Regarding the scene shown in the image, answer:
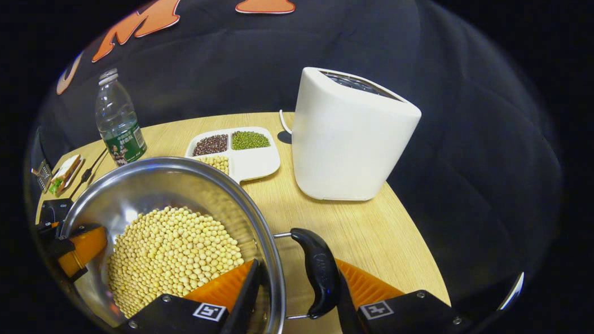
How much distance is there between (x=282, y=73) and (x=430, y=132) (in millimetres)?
525

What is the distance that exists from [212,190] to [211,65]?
43.3 centimetres

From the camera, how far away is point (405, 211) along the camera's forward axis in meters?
0.23

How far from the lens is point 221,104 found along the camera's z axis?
0.46 m

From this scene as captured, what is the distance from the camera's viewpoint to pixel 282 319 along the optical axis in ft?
0.22

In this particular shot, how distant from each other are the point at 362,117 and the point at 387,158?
0.212 ft

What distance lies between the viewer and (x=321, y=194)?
0.699 ft

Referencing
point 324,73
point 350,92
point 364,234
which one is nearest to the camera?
point 350,92

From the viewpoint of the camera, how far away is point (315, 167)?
0.641 ft

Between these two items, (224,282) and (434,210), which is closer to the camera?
(224,282)

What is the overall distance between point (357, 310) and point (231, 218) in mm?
143

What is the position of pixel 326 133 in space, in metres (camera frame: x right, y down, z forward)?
(0.028, -0.036, 0.168)

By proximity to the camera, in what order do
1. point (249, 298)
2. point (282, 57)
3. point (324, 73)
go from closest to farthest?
point (249, 298) < point (324, 73) < point (282, 57)

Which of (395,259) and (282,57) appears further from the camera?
(282,57)

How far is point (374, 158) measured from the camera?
0.18m

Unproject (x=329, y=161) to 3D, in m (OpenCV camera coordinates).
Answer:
(0.034, -0.007, 0.185)

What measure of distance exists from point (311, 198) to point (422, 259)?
0.18 m

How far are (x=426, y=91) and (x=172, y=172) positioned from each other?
701 mm

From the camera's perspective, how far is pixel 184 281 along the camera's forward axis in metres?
0.11

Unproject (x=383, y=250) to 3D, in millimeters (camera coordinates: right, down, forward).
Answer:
(105, 109, 176)

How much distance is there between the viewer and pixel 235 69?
40.1cm

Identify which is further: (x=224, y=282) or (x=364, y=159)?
(x=364, y=159)

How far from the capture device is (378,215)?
0.22m
